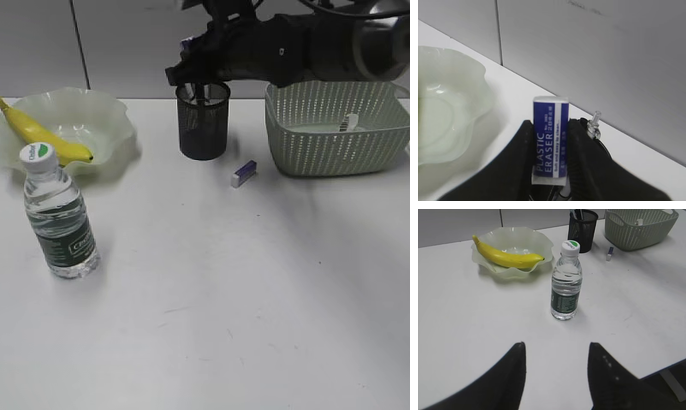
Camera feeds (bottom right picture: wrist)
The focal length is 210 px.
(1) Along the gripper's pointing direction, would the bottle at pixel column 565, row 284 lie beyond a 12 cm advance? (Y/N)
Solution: Y.
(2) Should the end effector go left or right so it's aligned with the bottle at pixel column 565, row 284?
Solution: Right.
